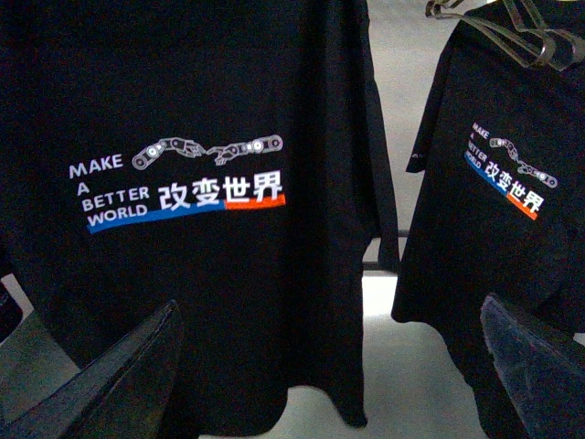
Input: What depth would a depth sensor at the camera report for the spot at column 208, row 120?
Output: Measured from the camera, the spot at column 208, row 120 is 377 mm away.
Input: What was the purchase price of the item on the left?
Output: The price cannot be determined from the photo.
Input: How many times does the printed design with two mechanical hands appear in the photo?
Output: Two times
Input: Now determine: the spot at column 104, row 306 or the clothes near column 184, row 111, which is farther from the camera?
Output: Of the pair the spot at column 104, row 306 and the clothes near column 184, row 111, the one farther out is the spot at column 104, row 306.
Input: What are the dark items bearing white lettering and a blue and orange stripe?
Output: Black garments, apparently T-shirts
